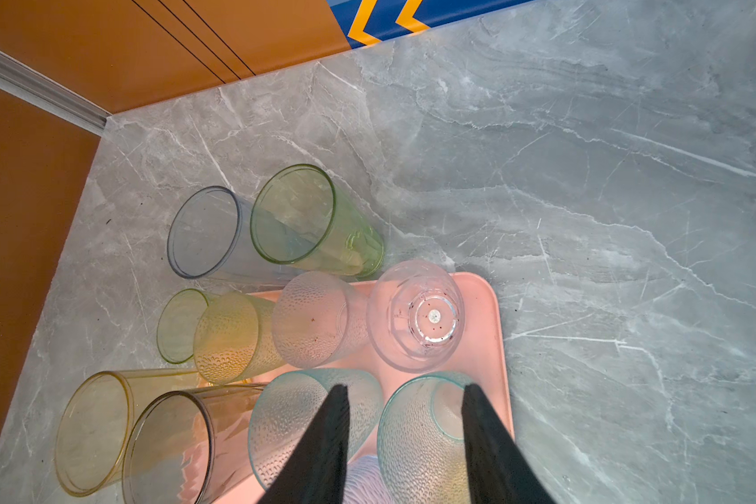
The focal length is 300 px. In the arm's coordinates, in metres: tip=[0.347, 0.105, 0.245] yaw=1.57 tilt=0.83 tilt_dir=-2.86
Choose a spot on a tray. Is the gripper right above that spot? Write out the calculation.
Tray: at (478, 358)
Where the gripper would land: (478, 360)
Error right in the picture ≈ 0.000 m
Error up in the picture ≈ 0.002 m
Picture right, in the arm's axes = (cos(yaw), sin(yaw)) = (cos(1.57), sin(1.57)) = (0.001, 1.000)
Picture up, in the arm's axes = (-sin(yaw), cos(yaw)) = (-1.000, 0.001)
Move = error right × picture right + error up × picture up = 0.000 × (0.001, 1.000) + 0.002 × (-1.000, 0.001) = (-0.002, 0.000) m
Goal = tip + move = (0.347, 0.105) + (-0.002, 0.000) = (0.345, 0.105) m
Distance to move = √((-0.002)² + 0.000²) = 0.002 m
Lined up (within 0.02 m)? 0.002 < 0.02, so yes
